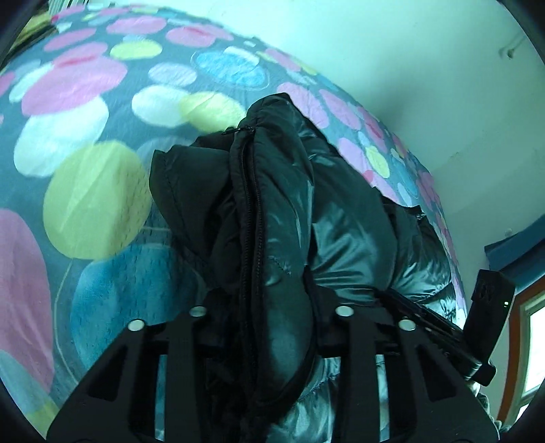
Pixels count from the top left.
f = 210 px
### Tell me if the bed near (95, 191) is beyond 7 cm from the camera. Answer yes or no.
yes

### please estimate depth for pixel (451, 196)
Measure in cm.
81.3 cm

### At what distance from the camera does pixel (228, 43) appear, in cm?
36.7 cm

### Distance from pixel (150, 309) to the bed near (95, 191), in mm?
100 mm

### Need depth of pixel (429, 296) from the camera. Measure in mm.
229 mm

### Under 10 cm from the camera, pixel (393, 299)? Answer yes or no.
no

